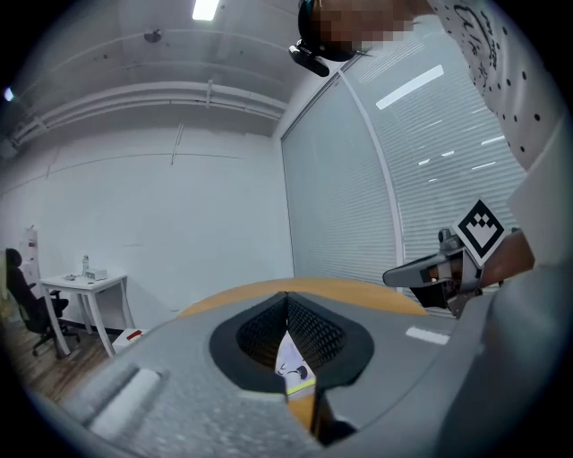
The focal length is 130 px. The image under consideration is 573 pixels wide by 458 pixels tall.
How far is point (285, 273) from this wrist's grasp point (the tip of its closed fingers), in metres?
1.59

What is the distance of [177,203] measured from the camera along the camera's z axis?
1290 mm

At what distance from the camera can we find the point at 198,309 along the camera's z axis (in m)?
0.51

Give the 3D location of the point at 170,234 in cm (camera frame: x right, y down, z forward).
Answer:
(-127.7, 9.1, 121.9)

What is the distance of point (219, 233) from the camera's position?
148.7 centimetres

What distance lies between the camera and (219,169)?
5.146 ft

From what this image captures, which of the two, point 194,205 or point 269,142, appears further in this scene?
point 269,142

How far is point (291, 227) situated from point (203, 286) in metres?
1.22

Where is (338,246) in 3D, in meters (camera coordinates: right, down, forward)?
(0.393, 0.149, 0.968)

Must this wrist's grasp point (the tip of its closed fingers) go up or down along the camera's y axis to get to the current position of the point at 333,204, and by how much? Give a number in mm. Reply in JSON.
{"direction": "up", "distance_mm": 226}

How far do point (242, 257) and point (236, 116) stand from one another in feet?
7.16

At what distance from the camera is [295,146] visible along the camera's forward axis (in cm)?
143.4

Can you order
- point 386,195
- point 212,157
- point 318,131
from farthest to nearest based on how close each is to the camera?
point 212,157 > point 318,131 > point 386,195

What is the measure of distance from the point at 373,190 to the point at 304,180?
2.374 feet

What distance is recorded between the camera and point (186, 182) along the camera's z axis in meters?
1.36

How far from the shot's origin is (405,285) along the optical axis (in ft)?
0.49

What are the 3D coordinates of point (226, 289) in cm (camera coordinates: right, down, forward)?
(-71.0, 74.0, 142.6)

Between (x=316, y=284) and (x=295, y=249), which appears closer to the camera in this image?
(x=316, y=284)

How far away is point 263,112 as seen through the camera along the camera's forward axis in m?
1.52

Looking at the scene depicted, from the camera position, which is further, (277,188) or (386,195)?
(277,188)

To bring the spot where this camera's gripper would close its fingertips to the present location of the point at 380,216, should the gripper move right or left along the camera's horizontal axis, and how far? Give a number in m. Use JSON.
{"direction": "right", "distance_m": 0.539}

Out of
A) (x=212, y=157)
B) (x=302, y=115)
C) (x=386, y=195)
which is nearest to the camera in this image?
(x=386, y=195)

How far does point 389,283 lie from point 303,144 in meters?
1.48

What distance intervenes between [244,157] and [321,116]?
3.825 ft

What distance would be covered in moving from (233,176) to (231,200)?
0.34m

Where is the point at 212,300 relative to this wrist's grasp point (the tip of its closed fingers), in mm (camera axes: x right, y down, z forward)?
(-411, 350, 521)

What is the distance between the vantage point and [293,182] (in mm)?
1489
